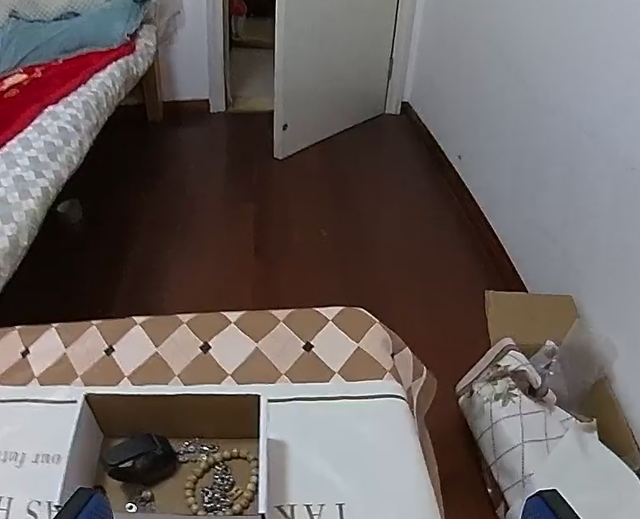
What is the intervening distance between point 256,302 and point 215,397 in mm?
871

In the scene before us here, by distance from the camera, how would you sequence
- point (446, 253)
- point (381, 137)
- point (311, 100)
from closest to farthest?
1. point (446, 253)
2. point (311, 100)
3. point (381, 137)

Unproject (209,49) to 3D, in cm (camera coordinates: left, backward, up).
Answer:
(51.8, -218.9, 103.5)

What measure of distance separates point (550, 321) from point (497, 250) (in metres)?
0.538

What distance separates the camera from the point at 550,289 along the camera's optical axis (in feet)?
3.864

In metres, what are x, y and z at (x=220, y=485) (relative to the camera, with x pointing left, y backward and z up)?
(0.096, -0.427, -0.213)

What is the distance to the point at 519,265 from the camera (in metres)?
1.347

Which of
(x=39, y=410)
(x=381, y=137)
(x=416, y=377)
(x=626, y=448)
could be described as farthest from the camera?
(x=381, y=137)

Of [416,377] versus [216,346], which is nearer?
[216,346]

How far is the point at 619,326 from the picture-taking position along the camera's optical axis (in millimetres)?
881

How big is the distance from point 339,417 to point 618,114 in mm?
873

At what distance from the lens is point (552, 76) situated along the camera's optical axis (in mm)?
1126

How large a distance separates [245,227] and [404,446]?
3.882ft

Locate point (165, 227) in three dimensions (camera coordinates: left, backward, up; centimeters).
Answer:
(50.3, -156.7, 11.6)

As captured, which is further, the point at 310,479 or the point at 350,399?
the point at 350,399

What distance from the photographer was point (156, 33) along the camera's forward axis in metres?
1.989

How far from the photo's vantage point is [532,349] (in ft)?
3.099

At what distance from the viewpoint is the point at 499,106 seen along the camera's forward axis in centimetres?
145.0

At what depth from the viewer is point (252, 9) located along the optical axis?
441.5 cm

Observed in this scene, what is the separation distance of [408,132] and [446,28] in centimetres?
58.9

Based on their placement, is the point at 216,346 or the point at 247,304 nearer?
the point at 216,346

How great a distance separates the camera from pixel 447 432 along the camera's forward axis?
3.302 feet

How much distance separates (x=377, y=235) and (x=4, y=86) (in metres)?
1.439
